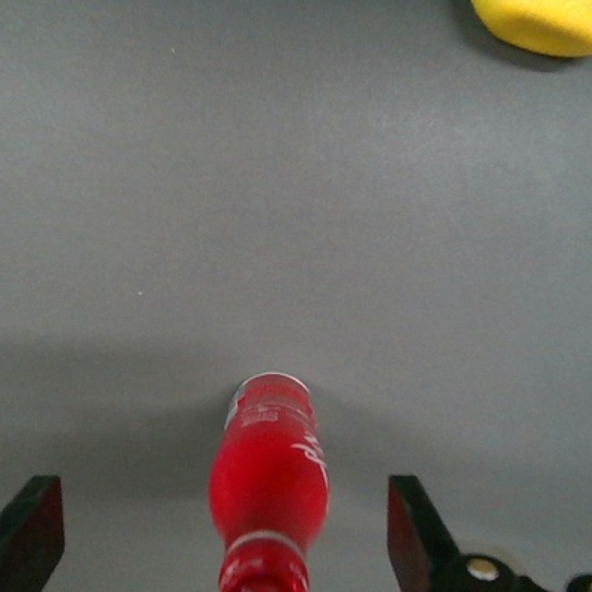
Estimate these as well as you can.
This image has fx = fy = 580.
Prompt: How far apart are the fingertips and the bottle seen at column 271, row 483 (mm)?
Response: Around 67 mm, I'd say.

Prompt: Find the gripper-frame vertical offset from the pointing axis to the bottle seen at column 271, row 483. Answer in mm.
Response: You'd move 27 mm down.

